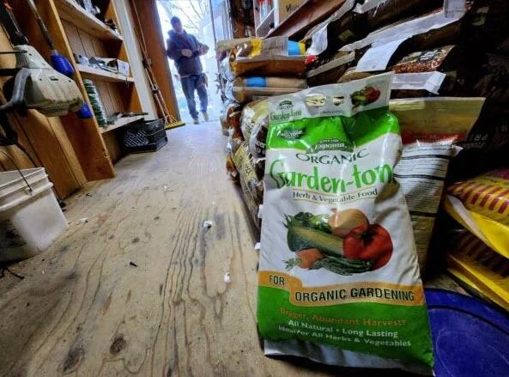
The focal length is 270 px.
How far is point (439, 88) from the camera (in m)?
0.723
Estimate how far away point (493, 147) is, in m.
0.793
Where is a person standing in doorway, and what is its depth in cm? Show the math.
Position in the image: (189, 67)
Edges: (177, 17), (205, 121)
Apparent span = √((205 − 177)² + (121 − 17)²) = 108 px
Actual span ≈ 161.8 cm
Distance from the camera = focal length × actual span / apparent span = 270 × 161.8 / 108 = 404.5 cm
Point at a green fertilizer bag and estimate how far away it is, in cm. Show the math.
Position in the image: (340, 234)
Edges: (324, 87), (353, 365)
Apparent span = √((353 − 324)² + (365 − 87)²) = 280 px
Actual span ≈ 68.5 cm
Distance from the camera = focal length × actual span / apparent span = 270 × 68.5 / 280 = 66.1 cm
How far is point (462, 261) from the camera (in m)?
0.777
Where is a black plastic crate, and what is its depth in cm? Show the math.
Position in the image: (143, 136)
Edges: (120, 142), (165, 131)
Apparent span = √((165 − 120)² + (142 − 131)²) = 46 px
Actual span ≈ 41.2 cm
Distance from the camera = focal length × actual span / apparent span = 270 × 41.2 / 46 = 241.8 cm
